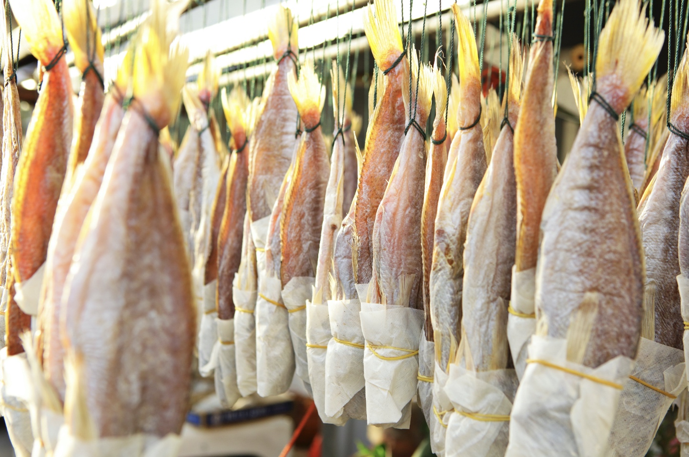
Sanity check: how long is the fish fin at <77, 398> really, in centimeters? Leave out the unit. 6.2
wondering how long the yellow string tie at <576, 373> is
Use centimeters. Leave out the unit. 7.5
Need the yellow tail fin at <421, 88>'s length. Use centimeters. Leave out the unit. 7.9
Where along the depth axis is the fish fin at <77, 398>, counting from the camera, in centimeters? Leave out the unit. 49.4
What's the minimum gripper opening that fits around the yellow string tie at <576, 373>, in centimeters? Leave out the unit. 0.3
